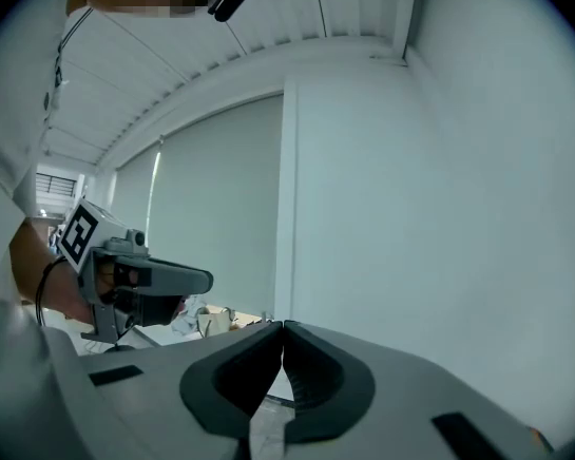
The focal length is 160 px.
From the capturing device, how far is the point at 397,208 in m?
0.82

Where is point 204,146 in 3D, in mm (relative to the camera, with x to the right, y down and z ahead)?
(-886, -909, 1498)

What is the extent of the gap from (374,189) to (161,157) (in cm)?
247.5

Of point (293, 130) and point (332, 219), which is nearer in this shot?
point (332, 219)

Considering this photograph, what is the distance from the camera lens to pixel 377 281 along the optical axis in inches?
32.10

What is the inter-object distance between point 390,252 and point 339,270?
0.32m

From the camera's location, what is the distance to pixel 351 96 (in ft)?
3.14

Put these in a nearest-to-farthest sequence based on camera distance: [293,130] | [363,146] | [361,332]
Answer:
[361,332] < [363,146] < [293,130]

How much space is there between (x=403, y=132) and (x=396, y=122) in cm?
8.7

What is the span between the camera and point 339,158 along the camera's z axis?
37.01 inches

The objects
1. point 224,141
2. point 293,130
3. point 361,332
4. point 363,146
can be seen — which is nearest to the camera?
point 361,332

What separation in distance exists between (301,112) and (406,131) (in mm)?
749

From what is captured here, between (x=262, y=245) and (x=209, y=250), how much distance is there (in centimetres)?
53.1

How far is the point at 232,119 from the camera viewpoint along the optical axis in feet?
4.70

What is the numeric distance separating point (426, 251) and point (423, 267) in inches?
3.69

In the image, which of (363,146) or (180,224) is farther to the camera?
(180,224)

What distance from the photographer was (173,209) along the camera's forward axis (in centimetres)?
153.3

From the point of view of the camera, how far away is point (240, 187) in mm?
1304

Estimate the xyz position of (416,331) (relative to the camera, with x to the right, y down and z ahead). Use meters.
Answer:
(0.789, 0.608, 0.708)

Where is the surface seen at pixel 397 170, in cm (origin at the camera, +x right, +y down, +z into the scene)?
(66.8, -37.1, 84.1)

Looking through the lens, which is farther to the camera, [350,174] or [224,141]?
[224,141]

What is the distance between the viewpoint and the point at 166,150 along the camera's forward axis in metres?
1.72

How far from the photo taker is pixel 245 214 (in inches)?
49.67
